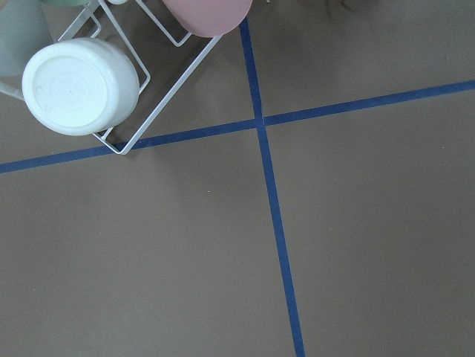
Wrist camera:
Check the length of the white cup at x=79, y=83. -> 8.1 centimetres.
